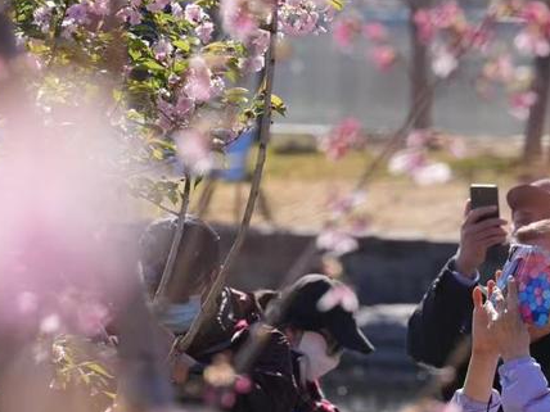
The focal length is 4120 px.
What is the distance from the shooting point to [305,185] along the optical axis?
1526 inches

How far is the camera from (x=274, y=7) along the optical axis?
282 inches

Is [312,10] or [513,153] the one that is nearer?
[312,10]

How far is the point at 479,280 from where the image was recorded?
9.77 metres

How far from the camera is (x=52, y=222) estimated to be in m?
6.06

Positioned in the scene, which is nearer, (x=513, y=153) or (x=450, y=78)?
(x=450, y=78)

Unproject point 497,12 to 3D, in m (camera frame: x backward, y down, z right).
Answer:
(-7.06, -0.33, 0.38)

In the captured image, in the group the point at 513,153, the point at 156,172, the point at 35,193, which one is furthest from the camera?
the point at 513,153

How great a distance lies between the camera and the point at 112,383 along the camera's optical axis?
712cm

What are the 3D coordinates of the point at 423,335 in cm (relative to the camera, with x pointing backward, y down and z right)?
(-1000, 31, 36)

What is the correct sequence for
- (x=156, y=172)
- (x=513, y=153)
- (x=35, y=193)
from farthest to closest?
(x=513, y=153) → (x=156, y=172) → (x=35, y=193)

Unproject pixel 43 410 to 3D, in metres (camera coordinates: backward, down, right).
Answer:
(-6.18, 0.31, -0.35)

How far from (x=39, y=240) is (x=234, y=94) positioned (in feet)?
6.69

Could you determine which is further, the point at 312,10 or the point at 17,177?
the point at 312,10

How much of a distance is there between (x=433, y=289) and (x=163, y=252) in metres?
1.52

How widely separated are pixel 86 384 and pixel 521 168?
33.0 metres

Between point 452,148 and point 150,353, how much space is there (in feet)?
21.1

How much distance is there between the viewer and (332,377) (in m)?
26.1

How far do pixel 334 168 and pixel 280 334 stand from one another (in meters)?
30.3

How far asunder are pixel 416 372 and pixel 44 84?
62.5 feet

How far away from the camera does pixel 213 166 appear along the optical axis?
25.7 ft

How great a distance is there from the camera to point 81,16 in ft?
24.6

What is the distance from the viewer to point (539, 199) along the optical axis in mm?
9802
